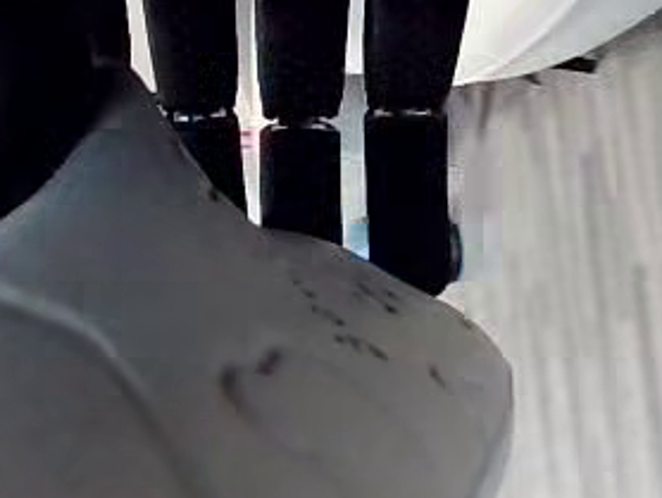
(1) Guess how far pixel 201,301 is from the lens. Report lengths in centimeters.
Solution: 6.9 cm
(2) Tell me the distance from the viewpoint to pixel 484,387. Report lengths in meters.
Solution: 0.106 m
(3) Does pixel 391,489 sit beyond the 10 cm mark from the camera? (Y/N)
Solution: N
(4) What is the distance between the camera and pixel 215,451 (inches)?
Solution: 2.4 in
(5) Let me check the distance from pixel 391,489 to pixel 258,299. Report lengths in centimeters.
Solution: 2.2 cm
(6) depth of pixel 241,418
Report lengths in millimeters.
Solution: 65 mm
